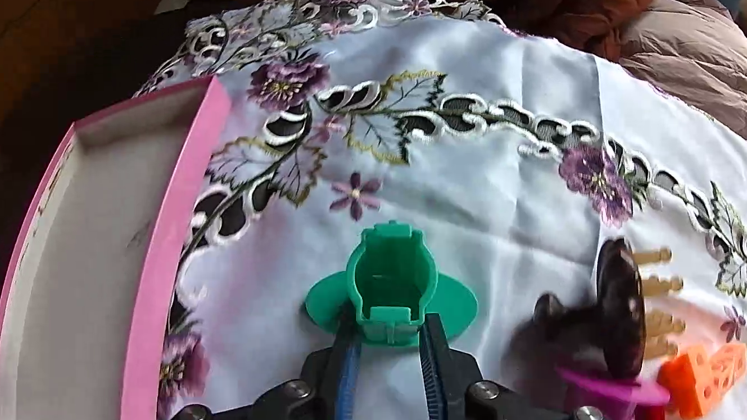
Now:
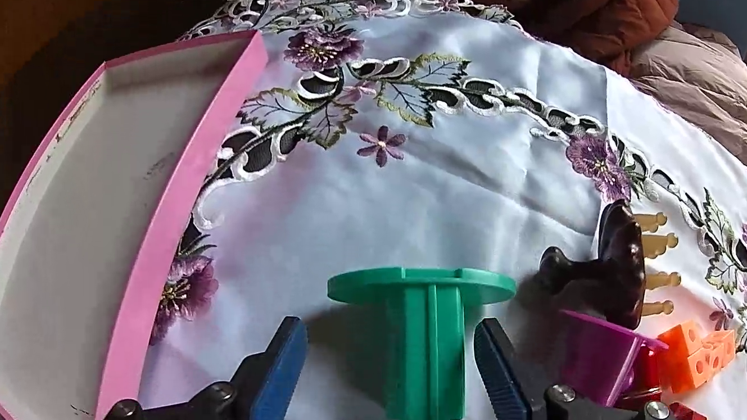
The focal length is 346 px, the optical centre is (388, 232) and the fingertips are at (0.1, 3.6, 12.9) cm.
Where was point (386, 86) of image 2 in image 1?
[356, 120]
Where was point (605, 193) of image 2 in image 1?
[604, 211]
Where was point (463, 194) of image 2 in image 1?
[447, 241]
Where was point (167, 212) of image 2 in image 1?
[151, 284]
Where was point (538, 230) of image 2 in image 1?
[531, 271]
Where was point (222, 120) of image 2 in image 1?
[191, 181]
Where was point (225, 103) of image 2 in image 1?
[191, 161]
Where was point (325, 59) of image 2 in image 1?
[290, 95]
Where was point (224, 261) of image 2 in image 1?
[212, 338]
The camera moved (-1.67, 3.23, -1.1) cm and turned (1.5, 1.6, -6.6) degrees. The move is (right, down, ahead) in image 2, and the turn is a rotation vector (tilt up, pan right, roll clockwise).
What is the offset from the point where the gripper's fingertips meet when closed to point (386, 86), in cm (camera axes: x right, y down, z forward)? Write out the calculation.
Same point in image 1: (356, 120)
Lens distortion: too large to triangulate
Estimated depth ≈ 22.4 cm
Right of the camera ≈ -0.1 cm
Down from the camera ≈ -10.1 cm
Offset = (right, down, depth) − fingertips = (-0.1, -10.1, 22.4) − (0.1, 3.6, 12.9) = (-0.2, -13.7, 9.5) cm
Between the fingers? no
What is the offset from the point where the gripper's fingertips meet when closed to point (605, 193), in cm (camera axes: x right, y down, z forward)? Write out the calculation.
Same point in image 1: (604, 211)
Lens distortion: too large to triangulate
Estimated depth ≈ 18.9 cm
Right of the camera ≈ 13.9 cm
Down from the camera ≈ -2.5 cm
Offset = (right, down, depth) − fingertips = (13.9, -2.5, 18.9) − (0.1, 3.6, 12.9) = (13.8, -6.1, 6.0) cm
Between the fingers? no
